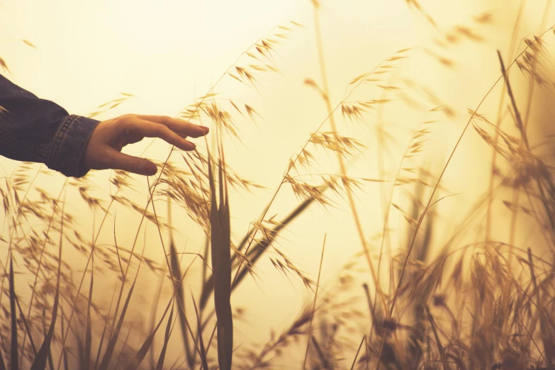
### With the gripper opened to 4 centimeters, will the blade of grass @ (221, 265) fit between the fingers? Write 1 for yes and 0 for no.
1

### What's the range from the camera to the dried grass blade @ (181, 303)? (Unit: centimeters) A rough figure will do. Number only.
86

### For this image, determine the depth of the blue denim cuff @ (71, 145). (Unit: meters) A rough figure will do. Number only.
0.76

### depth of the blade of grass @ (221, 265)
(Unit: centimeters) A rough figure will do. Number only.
78

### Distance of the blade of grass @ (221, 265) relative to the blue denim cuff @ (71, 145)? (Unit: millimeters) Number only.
261

